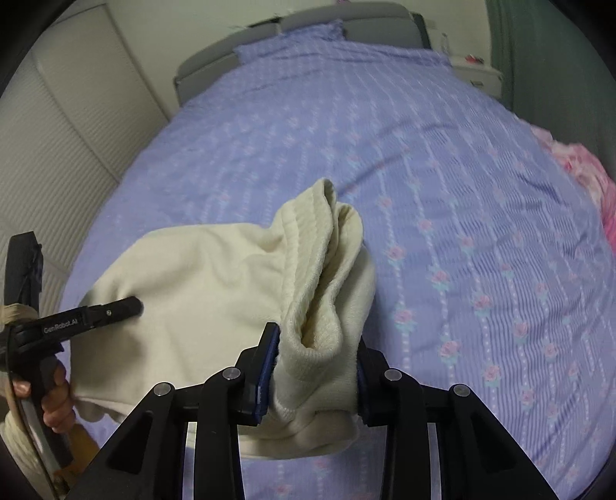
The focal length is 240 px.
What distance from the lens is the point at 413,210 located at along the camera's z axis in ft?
1.02

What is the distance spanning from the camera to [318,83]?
2.303ft

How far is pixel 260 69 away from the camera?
899 mm

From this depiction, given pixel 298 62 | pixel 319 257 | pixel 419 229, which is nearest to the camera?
pixel 319 257

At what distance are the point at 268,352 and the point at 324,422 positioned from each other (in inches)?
1.49

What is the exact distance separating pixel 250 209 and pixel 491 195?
41.3 cm

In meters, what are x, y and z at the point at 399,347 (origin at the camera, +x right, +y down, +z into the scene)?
(0.093, 0.089, 0.229)

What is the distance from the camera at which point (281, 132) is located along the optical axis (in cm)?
51.7

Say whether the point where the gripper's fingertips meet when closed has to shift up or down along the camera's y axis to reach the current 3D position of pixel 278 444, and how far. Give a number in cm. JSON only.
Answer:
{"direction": "down", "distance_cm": 5.1}

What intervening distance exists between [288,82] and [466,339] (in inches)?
42.69

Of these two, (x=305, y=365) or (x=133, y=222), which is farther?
(x=133, y=222)

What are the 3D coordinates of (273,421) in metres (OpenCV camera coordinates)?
(-0.016, 0.067, 0.083)

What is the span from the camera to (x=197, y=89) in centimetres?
120.6

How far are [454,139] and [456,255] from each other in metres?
0.29

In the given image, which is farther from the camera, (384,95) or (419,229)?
(384,95)

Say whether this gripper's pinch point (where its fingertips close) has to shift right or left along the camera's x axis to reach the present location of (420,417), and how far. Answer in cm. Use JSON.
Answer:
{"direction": "right", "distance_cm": 3.0}

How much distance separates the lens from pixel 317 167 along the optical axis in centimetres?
40.7

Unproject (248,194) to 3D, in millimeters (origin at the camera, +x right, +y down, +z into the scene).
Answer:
(-121, -131, 420)

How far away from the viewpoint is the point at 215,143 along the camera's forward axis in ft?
1.98

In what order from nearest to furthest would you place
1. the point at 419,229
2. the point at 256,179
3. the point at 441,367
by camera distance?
1. the point at 441,367
2. the point at 419,229
3. the point at 256,179

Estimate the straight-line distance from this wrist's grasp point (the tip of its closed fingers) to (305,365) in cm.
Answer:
5.3

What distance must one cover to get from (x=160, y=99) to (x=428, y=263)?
255.1 centimetres

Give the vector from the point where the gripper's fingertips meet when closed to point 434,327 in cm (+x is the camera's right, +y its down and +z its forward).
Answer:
(13.1, 3.3, 9.8)

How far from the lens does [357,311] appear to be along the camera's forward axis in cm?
10.6

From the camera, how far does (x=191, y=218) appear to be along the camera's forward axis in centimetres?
43.5

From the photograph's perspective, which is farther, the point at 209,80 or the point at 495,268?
the point at 209,80

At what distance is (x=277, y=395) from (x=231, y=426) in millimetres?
28
